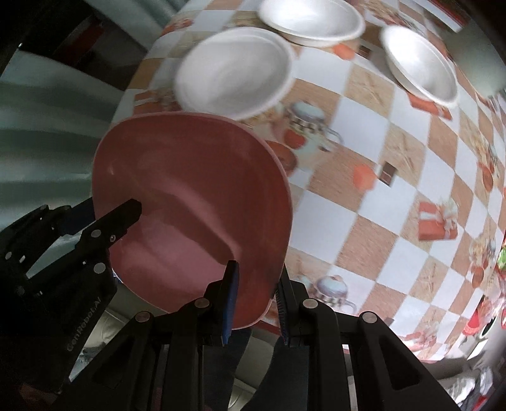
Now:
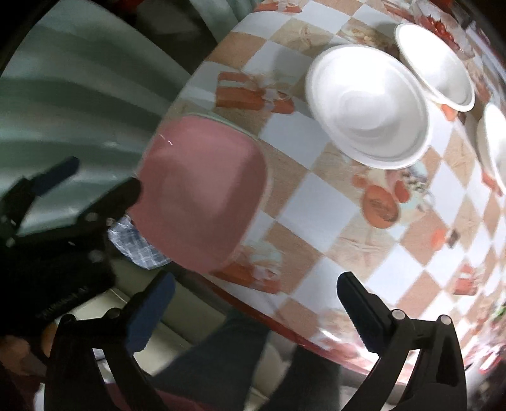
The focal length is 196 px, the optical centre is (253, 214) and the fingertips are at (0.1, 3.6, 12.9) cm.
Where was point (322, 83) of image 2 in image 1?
[189, 76]
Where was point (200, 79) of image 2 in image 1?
[123, 105]
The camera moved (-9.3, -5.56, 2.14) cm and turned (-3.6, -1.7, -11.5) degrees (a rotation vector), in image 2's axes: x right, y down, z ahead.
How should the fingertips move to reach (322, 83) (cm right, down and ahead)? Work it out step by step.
Match in image 1: (189, 76)
Lens distortion: too large to triangulate
Depth ≈ 13.2 cm
Right of the camera ≈ 5.9 cm
Down from the camera ≈ -11.2 cm
From the fingertips = (right, down, depth) − fingertips = (5.9, -11.2, 13.2) − (0.1, 3.6, 12.9) = (5.8, -14.8, 0.3) cm
Would closing now pinch that exact spot? no
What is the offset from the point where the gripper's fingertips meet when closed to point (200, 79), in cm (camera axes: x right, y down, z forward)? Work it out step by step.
Match in image 1: (123, 105)
Lens distortion: too large to triangulate
Depth ≈ 19.2 cm
Right of the camera ≈ -6.5 cm
Down from the camera ≈ -16.6 cm
From the fingertips = (right, down, depth) − fingertips = (-6.5, -16.6, 19.2) − (0.1, 3.6, 12.9) = (-6.6, -20.2, 6.3) cm
Would closing now pinch that exact spot? no
